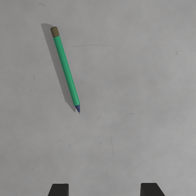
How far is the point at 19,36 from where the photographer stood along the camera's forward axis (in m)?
0.258

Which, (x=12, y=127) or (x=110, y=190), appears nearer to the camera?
(x=12, y=127)

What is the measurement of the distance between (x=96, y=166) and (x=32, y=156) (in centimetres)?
9.3

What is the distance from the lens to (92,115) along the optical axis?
0.290 m

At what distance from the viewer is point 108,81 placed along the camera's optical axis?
28.0 centimetres

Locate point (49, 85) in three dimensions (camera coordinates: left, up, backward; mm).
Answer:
(62, 16, -276)

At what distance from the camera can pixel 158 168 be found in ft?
1.045

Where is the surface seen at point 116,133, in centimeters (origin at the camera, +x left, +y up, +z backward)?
(-2.6, -4.9, -29.9)

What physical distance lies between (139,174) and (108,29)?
0.211 metres

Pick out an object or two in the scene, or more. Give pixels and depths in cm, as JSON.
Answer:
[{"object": "pen", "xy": [65, 67], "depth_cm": 26.3}]

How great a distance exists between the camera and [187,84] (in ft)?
0.947

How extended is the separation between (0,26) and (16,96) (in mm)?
87

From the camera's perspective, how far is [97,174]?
314 mm

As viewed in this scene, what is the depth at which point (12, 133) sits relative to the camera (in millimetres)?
289

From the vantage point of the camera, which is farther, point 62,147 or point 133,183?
point 133,183

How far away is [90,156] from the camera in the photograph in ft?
1.002

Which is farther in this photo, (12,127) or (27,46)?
(12,127)

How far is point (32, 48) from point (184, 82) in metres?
0.203
